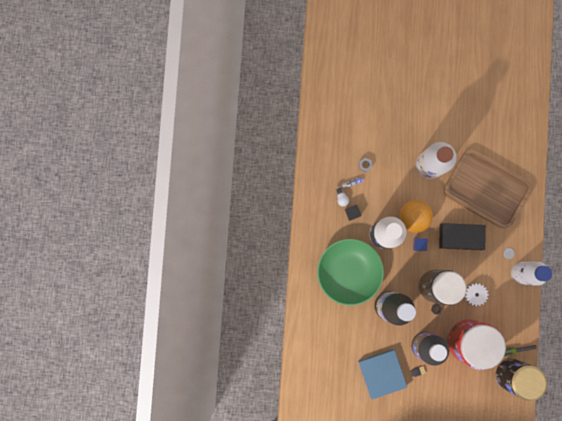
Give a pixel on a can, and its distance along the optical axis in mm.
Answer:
[521, 379], 1454 mm

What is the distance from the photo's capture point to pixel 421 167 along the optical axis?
61.37 inches

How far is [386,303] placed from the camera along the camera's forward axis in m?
1.44

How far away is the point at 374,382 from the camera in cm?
155.3

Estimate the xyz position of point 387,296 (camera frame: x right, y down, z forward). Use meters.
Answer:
(0.203, 0.164, 1.473)

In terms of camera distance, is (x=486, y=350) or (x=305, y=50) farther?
(x=305, y=50)

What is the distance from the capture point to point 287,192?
248.0 cm

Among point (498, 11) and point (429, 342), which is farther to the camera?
point (498, 11)

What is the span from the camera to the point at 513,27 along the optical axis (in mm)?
1627

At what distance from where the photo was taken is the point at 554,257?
8.088ft

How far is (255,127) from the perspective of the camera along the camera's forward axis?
2.50 meters

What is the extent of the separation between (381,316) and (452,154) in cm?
34.4

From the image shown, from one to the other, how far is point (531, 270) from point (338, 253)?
37.7cm

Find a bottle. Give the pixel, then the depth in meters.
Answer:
[430, 348], 1.463 meters

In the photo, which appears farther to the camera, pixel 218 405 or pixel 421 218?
pixel 218 405

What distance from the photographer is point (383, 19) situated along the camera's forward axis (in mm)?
1628

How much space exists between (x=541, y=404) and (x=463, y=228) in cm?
113.6

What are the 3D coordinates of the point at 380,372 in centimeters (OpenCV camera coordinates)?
(20.0, 32.6, 155.4)

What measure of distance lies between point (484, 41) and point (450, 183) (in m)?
0.31
